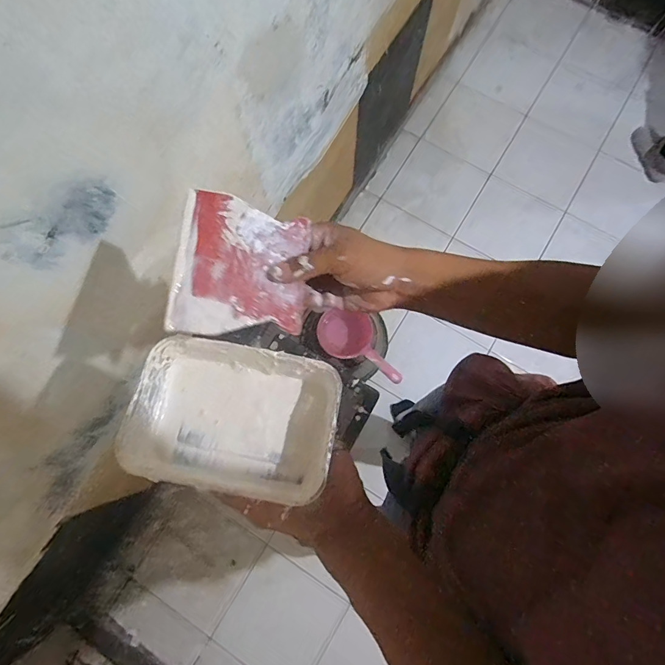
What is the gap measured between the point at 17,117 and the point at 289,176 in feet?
1.962

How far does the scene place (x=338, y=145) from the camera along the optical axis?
1117mm

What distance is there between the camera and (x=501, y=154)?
1.577 m

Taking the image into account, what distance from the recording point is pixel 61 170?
407 mm

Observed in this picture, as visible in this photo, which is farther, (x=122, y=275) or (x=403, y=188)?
(x=403, y=188)

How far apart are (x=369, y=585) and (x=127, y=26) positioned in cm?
55.0

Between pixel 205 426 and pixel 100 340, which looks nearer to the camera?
pixel 205 426

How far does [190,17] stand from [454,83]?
4.475ft

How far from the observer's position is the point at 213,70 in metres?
0.517

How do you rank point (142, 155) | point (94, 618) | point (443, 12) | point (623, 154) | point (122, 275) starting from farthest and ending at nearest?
point (623, 154) → point (443, 12) → point (94, 618) → point (122, 275) → point (142, 155)

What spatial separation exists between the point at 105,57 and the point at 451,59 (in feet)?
4.776

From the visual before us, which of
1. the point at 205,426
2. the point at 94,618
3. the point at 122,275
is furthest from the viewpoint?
the point at 94,618

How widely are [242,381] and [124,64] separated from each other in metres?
0.342

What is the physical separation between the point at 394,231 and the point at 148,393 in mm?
1153

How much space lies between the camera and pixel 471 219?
1.574 m

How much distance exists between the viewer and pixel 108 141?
440 mm

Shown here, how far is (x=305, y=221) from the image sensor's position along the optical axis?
1.189 ft

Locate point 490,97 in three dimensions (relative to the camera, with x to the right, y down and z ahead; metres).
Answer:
(0.608, -0.906, 1.555)

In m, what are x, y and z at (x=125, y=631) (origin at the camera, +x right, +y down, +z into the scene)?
(-0.591, 0.854, 1.178)

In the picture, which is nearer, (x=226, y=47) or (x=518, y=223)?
(x=226, y=47)

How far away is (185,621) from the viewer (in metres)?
1.204

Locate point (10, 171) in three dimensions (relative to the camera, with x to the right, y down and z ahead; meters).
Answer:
(-0.293, -0.147, 0.363)

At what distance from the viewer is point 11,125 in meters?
0.342
